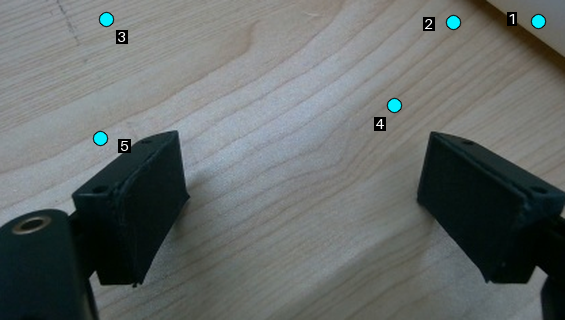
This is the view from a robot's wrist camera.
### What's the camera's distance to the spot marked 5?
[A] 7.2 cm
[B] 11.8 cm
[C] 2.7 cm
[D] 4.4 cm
B

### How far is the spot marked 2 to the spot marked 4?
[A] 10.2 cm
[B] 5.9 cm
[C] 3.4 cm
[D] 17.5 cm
B

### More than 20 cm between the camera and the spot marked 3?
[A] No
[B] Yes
A

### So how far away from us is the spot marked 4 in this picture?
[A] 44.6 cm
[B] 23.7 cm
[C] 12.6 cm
C

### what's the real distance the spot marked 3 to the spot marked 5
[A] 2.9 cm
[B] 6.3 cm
B

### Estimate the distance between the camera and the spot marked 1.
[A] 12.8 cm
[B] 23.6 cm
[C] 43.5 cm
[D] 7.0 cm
A

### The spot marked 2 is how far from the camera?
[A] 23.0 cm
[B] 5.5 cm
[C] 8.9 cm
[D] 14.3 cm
D

